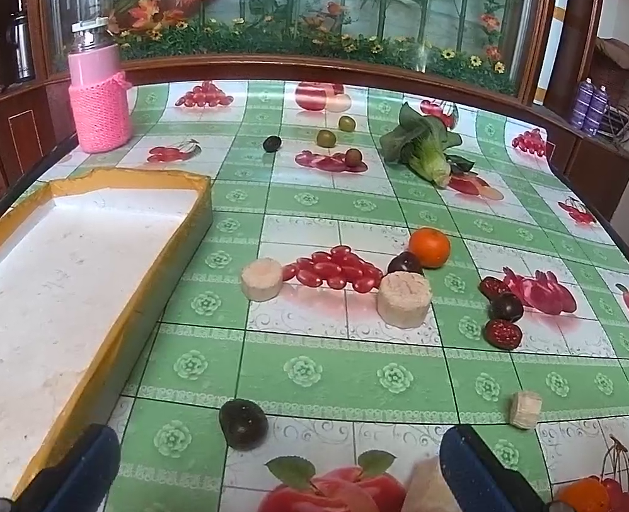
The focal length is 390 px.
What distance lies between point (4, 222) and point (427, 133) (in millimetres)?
468

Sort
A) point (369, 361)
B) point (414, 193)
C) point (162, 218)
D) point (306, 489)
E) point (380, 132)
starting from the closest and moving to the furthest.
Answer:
point (306, 489) → point (369, 361) → point (162, 218) → point (414, 193) → point (380, 132)

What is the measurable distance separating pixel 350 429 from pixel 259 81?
55.7 cm

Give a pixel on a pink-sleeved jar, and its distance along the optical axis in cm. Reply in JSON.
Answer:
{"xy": [98, 97], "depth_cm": 40.5}

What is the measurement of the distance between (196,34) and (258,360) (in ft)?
4.22

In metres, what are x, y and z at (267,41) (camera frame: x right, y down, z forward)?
(-0.141, -0.740, 1.180)

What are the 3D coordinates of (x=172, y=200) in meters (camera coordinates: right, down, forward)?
(-0.124, -0.052, 0.324)

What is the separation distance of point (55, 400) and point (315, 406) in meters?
0.16

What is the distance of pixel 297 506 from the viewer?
0.516 feet

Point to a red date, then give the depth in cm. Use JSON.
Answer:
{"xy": [502, 333], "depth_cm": 25.1}

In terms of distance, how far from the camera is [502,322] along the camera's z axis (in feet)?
0.84

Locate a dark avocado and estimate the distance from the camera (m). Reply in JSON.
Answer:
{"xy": [243, 423], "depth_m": 0.171}

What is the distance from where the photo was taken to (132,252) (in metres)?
0.29

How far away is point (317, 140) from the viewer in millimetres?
501

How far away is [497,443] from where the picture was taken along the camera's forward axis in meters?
0.20

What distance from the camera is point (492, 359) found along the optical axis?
24.9 cm

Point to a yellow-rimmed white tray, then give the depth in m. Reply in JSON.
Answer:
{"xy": [183, 252], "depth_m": 0.264}

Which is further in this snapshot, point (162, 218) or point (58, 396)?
point (162, 218)

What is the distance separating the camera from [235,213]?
353 mm

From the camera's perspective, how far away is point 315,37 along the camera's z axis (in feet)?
3.88

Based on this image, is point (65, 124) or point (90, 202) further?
point (65, 124)
